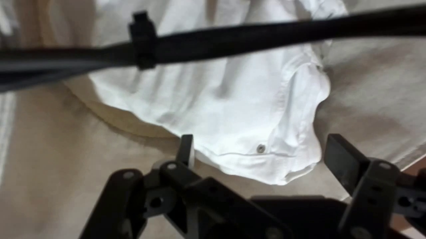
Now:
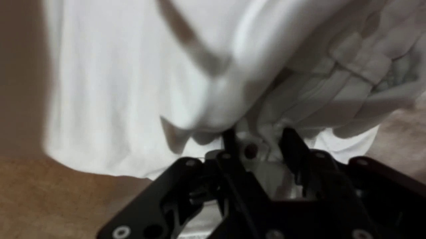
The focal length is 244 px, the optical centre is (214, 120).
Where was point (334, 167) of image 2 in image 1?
on the gripper
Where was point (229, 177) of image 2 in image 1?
on the gripper
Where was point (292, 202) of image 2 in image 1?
on the gripper
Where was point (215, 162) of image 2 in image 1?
on the gripper
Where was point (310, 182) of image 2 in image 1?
on the gripper
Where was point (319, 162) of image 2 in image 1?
on the gripper
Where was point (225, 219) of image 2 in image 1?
on the gripper
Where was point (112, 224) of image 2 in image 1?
on the gripper
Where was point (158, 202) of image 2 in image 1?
on the gripper
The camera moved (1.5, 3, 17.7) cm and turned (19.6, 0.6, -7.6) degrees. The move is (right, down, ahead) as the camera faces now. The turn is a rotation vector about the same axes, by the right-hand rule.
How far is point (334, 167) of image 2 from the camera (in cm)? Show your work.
Match in image 1: it moves with the camera, so can't triangulate
Depth by eye ≈ 11.5 cm
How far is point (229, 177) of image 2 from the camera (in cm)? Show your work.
Match in image 1: it moves with the camera, so can't triangulate
Depth by eye ≈ 10.0 cm
